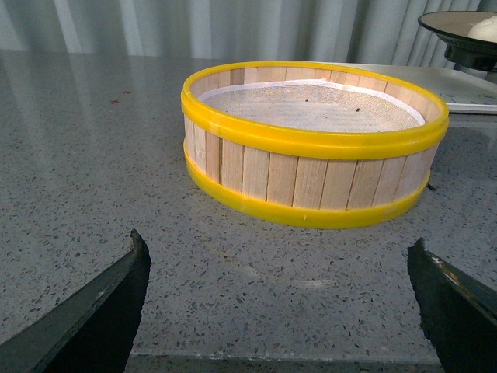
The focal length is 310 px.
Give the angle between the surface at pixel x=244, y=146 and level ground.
82 degrees.
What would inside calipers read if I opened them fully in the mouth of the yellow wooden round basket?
217 mm.
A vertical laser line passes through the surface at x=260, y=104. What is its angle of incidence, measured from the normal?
4 degrees.
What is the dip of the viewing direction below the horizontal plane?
32 degrees.
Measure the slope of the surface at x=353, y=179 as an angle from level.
89 degrees.
